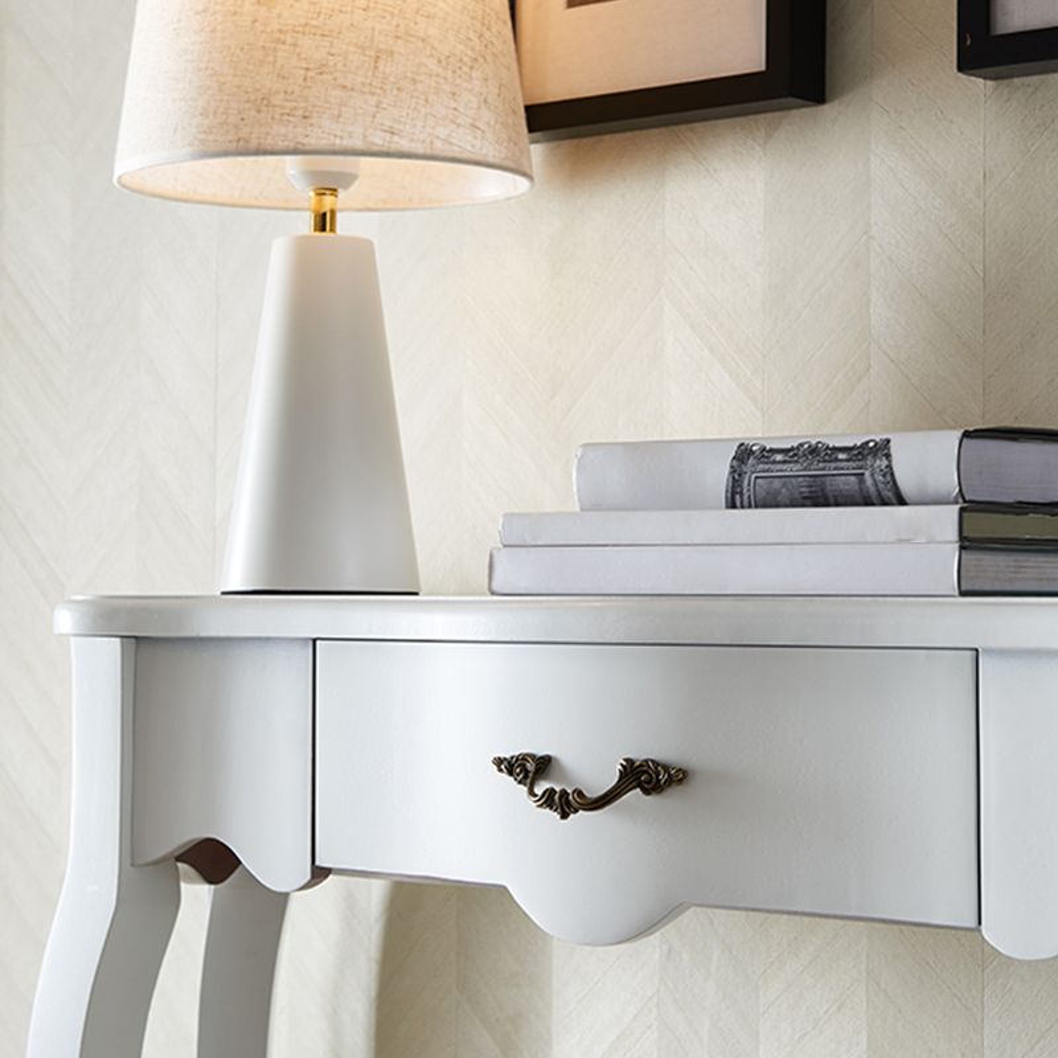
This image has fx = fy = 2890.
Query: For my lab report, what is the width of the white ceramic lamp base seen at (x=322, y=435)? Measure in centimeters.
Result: 10.3 cm
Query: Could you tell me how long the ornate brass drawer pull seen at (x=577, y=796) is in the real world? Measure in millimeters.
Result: 102 mm
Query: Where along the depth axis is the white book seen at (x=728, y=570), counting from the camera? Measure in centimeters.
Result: 163.7 cm
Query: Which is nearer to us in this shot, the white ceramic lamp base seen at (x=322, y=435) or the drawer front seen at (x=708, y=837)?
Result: The drawer front
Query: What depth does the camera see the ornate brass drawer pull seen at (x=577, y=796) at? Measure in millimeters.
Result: 1587 mm
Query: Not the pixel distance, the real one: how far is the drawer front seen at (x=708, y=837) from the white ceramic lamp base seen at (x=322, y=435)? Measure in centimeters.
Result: 49.0 cm
